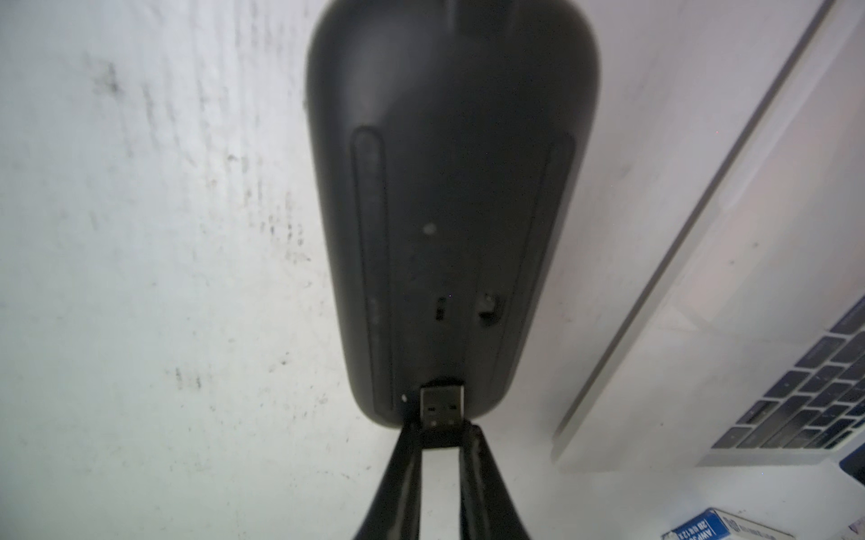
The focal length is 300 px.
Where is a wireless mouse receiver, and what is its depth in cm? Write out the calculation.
Position in the image: (441, 407)
Edge pixels: (420, 409), (464, 406)
Apparent size = sqrt((464 - 420)^2 + (409 - 406)^2) = 44 px
True size ≈ 1.3 cm
Distance = focal length * true size / apparent size = 300 * 1.3 / 44 = 8.9 cm
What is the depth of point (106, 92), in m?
0.064
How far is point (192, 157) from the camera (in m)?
0.071
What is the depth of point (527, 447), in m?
0.150
